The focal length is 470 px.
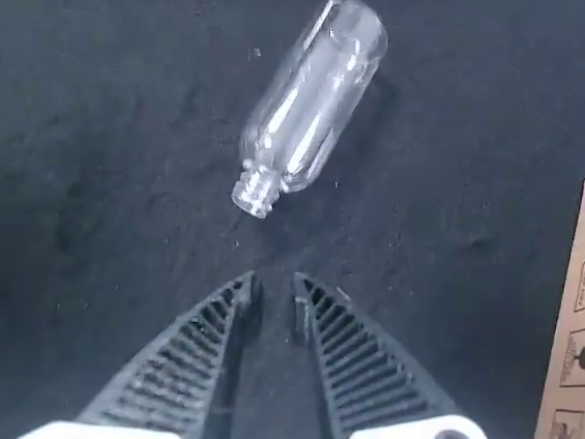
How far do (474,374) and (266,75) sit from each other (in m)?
0.186

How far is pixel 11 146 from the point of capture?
0.264 metres

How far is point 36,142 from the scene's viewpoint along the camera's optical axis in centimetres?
26.3

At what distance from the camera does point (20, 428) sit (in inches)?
8.44

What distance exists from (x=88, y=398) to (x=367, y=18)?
225 mm

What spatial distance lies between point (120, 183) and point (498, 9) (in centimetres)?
23.1

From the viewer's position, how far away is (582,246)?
20.7 centimetres

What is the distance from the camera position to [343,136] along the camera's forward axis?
9.78 inches

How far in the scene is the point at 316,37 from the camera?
0.774 feet

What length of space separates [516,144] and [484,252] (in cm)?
6.1

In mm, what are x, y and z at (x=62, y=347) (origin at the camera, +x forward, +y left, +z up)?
(225, 109, -61)

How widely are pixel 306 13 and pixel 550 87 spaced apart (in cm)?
14.0

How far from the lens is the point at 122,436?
75mm

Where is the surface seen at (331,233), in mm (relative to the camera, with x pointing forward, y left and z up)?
(231, -20, -7)

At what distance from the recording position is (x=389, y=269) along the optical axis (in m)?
0.223

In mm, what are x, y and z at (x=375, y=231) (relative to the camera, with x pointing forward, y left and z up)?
(230, -41, -6)

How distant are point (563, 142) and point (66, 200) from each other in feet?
0.846

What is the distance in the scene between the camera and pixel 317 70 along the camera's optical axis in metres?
0.226
